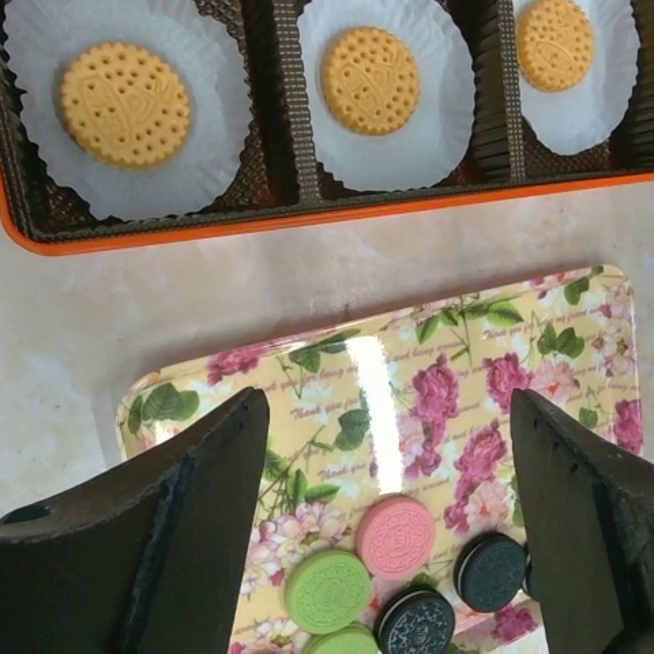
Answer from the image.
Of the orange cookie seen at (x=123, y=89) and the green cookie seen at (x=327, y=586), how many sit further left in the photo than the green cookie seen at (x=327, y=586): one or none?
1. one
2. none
1. one
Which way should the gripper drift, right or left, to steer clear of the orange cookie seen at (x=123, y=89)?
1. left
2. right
2. right
